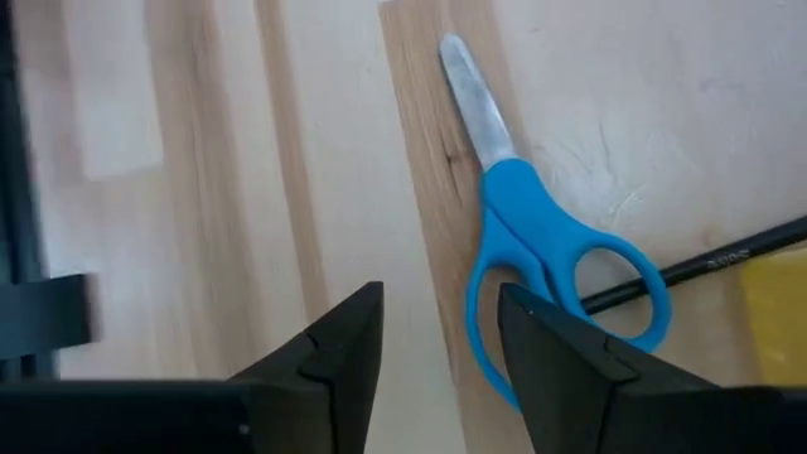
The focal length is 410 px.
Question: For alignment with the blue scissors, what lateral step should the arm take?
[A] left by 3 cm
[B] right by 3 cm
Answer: B

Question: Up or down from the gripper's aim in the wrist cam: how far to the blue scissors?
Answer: Up by 1 cm

